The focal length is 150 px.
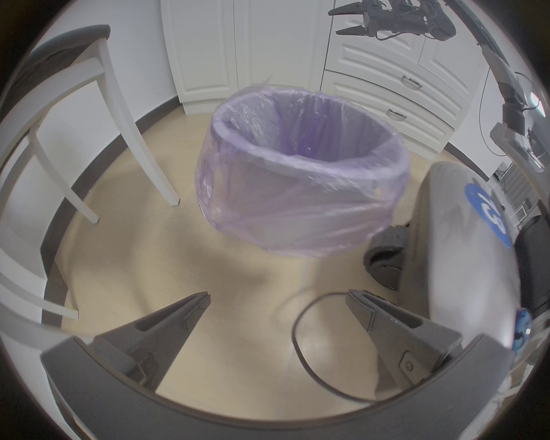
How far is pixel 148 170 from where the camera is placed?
247 mm

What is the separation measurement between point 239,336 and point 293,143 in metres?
0.35

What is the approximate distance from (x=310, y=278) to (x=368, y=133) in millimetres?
270

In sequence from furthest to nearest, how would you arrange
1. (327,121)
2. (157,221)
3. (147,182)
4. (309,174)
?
(147,182), (157,221), (327,121), (309,174)

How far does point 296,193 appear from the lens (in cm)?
10.1

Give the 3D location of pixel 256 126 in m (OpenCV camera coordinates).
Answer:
(-0.025, -0.135, 0.190)

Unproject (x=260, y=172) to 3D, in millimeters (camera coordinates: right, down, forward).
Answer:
(-9, -33, 99)

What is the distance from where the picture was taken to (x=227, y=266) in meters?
0.28

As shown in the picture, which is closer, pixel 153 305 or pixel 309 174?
pixel 309 174

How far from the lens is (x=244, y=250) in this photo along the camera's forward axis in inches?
11.98

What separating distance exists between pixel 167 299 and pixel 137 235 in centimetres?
19.8

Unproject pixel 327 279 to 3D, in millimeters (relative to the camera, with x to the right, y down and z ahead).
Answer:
(108, 118, 277)

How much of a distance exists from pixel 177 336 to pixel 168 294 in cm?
26.6

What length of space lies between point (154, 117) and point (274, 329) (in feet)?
4.02

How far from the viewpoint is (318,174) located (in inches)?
3.52

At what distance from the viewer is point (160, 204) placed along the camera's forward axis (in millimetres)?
358

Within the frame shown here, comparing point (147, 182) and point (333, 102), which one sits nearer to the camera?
point (333, 102)

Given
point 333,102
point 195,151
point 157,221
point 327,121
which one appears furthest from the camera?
point 195,151

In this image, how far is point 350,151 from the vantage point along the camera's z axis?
0.21 metres

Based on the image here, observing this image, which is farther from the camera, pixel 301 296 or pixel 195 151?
pixel 195 151

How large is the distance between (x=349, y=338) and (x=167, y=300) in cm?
36.2

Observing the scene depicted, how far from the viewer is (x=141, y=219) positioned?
0.33 m

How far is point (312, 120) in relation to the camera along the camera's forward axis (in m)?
0.21
